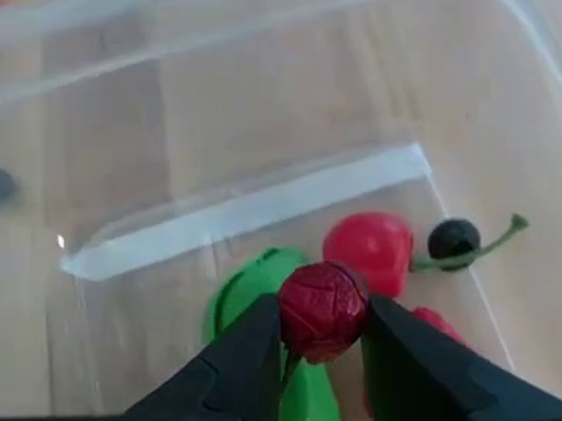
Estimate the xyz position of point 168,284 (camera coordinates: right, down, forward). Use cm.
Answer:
(-3.5, 2.3, 15.6)

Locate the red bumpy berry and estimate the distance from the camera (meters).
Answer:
(319, 308), 0.094 meters

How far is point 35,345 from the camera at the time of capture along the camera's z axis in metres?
0.153

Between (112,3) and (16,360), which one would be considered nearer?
(112,3)

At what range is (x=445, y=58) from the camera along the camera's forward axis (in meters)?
0.177

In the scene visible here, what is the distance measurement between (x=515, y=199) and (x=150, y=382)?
13.0 cm

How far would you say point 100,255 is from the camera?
0.161 meters

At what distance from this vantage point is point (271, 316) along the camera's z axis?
0.090m

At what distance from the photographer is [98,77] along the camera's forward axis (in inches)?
4.99

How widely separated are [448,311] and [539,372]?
3.0 centimetres

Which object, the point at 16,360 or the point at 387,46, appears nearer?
the point at 16,360

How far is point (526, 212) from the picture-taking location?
161 millimetres

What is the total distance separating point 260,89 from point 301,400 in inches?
4.01

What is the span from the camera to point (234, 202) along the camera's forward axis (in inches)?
6.46

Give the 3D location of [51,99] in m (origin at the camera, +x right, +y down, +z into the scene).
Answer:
(-0.059, -0.028, 0.129)

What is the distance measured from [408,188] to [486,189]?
2.6 cm

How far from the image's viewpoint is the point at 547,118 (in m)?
0.172

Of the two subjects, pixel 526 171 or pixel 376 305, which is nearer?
pixel 376 305
